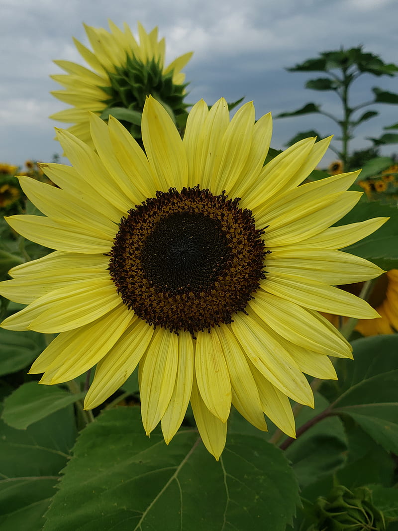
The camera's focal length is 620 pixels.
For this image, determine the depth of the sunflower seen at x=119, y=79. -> 18.7 in
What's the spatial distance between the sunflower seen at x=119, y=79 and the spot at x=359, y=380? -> 11.2 in
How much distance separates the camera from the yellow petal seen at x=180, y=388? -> 12.3 in
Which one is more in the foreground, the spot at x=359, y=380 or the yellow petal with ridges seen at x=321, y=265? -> the yellow petal with ridges seen at x=321, y=265
